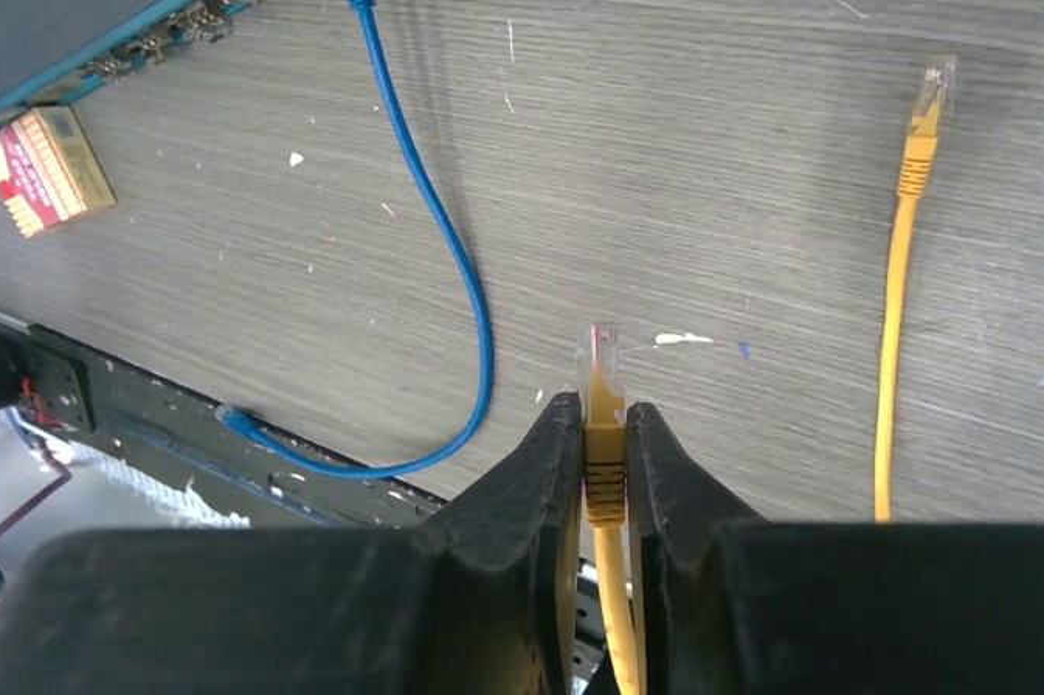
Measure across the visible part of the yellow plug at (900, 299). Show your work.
Real size ~ 16.7 cm
Opposite edges: (874, 483), (936, 61)
Size in the image = sqrt((936 - 874)**2 + (483 - 61)**2) = 427 px
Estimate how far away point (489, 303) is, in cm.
34.2
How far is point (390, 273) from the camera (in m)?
0.364
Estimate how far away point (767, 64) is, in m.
0.246
